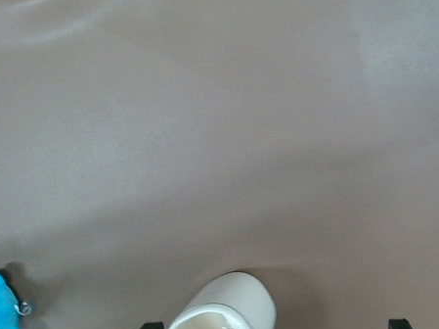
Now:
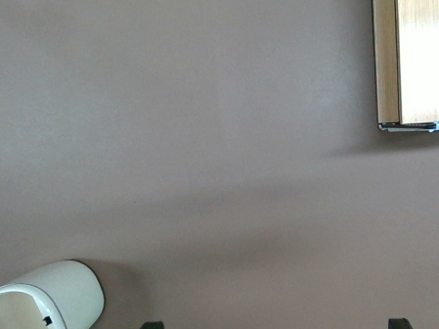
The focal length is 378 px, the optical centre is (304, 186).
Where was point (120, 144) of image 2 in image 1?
[266, 144]
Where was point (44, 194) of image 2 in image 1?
[198, 209]
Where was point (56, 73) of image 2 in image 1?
[190, 83]
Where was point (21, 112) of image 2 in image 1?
[163, 130]
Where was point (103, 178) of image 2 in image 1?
[254, 183]
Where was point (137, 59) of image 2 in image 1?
[270, 49]
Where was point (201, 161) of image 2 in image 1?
[355, 145]
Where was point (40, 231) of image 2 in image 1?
[201, 247]
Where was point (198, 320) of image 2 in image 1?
[374, 315]
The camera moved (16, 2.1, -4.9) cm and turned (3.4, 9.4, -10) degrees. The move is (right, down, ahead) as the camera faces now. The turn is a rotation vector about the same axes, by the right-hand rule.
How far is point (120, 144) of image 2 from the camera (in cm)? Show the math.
In image 1: (266, 144)
Lens distortion: small
Without the rotation = (266, 144) rotated by (-3.4, -9.4, 10) degrees = (209, 154)
Shift in x = 209 - 120 = 89 px
Pixels from centre = 209 - 304 = -95 px
Depth = (focal length · move right - pixels from centre · move ahead) / shift = (378 · 16 - (-95) · (-4.9)) / 89 = (6048 - 465.5) / 89 = 5582.5 / 89 = 62.7 cm
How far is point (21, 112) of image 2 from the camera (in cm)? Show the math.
In image 1: (163, 130)
Lens distortion: too large to triangulate
Depth ≈ 61.2 cm
